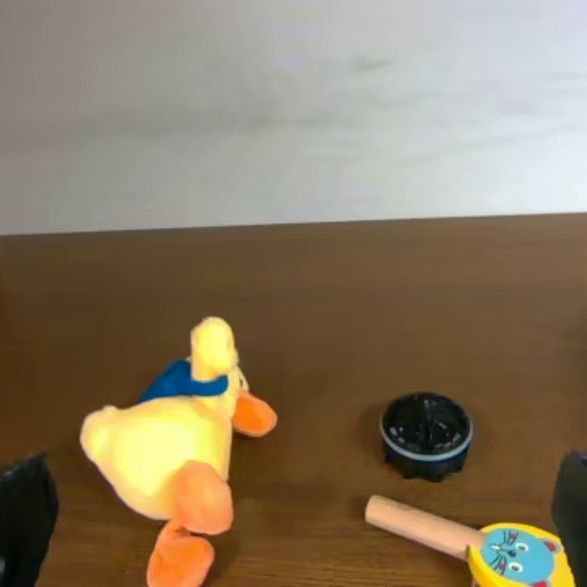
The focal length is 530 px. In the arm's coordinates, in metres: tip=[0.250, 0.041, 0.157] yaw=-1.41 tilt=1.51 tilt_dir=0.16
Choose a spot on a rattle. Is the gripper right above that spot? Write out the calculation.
Rattle: at (478, 543)
Spot straight below the gripper: below the image
Gap right in the image ≈ 0.066 m
Gap up in the image ≈ 0.089 m
Image right, in the arm's axes = (cos(yaw), sin(yaw)) = (cos(-1.41), sin(-1.41)) = (0.160, -0.987)
Image up, in the arm's axes = (-sin(yaw), cos(yaw)) = (0.987, 0.160)
Move = gap right * image right + gap up * image up = 0.066 * (0.160, -0.987) + 0.089 * (0.987, 0.160) = (0.098, -0.051) m
New position = tip + move = (0.250, 0.041) + (0.098, -0.051) = (0.348, -0.010) m
Length of the move = sqrt(0.098^2 + (-0.051)^2) = 0.110 m
Lined up (within 0.02 m)? 0.110 >= 0.02, so no
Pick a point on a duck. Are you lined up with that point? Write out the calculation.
Duck: at (168, 457)
Spot straight below the gripper: below the image
Gap right in the image ≈ -0.080 m
Gap up in the image ≈ 0.124 m
Image right, in the arm's axes = (cos(yaw), sin(yaw)) = (cos(-1.41), sin(-1.41)) = (0.160, -0.987)
Image up, in the arm's axes = (-sin(yaw), cos(yaw)) = (0.987, 0.160)
Move = gap right * image right + gap up * image up = -0.080 * (0.160, -0.987) + 0.124 * (0.987, 0.160) = (0.110, 0.099) m
New position = tip + move = (0.250, 0.041) + (0.110, 0.099) = (0.360, 0.140) m
Length of the move = sqrt(0.110^2 + 0.099^2) = 0.148 m
Lined up (within 0.02 m)? 0.148 >= 0.02, so no
